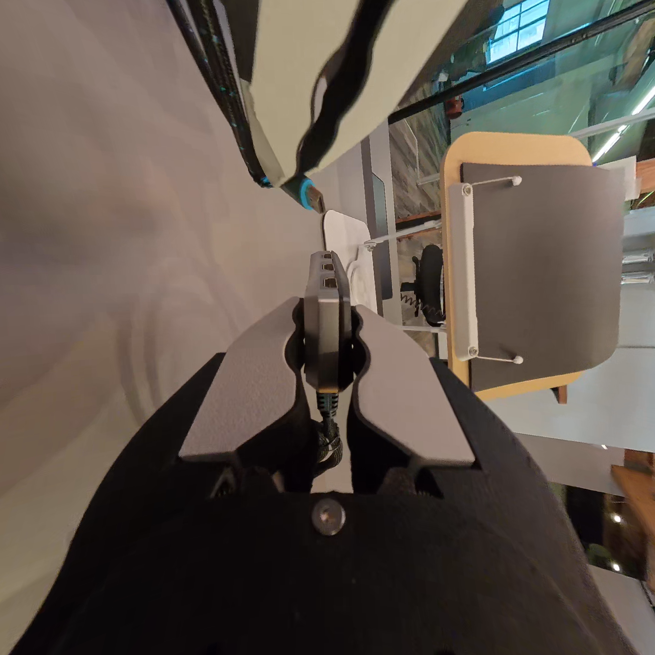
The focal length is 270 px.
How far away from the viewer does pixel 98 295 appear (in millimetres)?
164

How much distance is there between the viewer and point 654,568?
4497mm

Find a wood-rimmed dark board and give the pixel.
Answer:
[538, 266]

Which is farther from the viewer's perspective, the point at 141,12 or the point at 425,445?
the point at 141,12

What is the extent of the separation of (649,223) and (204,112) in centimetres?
435.5

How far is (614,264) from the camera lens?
435 millimetres

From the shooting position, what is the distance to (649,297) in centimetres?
330.5

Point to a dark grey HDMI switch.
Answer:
(326,312)

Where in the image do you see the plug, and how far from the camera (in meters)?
[309,197], 0.138 meters

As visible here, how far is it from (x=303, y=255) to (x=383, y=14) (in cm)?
26.3

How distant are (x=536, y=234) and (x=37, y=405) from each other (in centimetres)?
51.0

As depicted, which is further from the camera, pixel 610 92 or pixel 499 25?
pixel 499 25

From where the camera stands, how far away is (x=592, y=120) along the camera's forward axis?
3969 mm

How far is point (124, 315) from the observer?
17.6 centimetres

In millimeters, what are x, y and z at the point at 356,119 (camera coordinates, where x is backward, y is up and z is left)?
(-116, 88, -12)

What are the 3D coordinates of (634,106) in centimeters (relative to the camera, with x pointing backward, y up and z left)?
(-335.3, 269.6, -374.5)

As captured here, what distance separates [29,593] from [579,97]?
6.423 meters

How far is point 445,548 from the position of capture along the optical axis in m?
0.046

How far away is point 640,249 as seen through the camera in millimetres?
3228

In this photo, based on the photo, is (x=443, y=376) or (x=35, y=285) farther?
(x=35, y=285)
